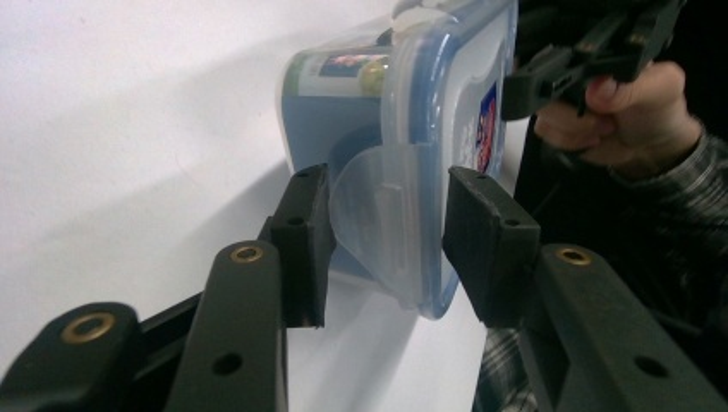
How far is the container located at [387, 110] to pixel [562, 60]?
(A) 6.1 cm (B) 11.9 cm
Answer:
(B)
Distance from pixel [42, 290] to pixel [339, 349]?
(A) 4.8 cm (B) 8.6 cm (C) 15.2 cm
Answer:
(B)
distance from pixel [72, 248] to pixel [79, 285] (centimeters)?
Answer:
1.0 cm
Say the depth of the container located at [387, 110].
(A) 9.7 cm (B) 5.5 cm (C) 3.1 cm (D) 1.7 cm
Answer:
(A)
distance from pixel [121, 218] to pixel [433, 163]?
(A) 8.9 cm (B) 18.3 cm (C) 4.4 cm (D) 2.1 cm
Answer:
(A)
